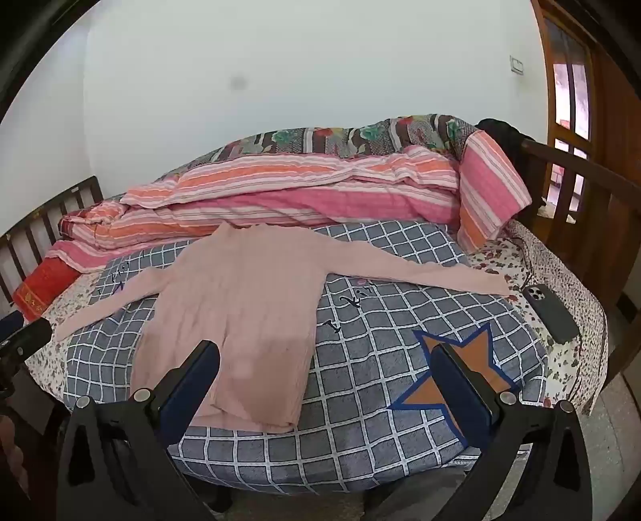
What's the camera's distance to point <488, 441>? ~5.1cm
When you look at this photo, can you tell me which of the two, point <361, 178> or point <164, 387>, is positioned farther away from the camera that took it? point <361, 178>
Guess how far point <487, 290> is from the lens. ~39.7cm
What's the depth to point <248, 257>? ~54.3cm
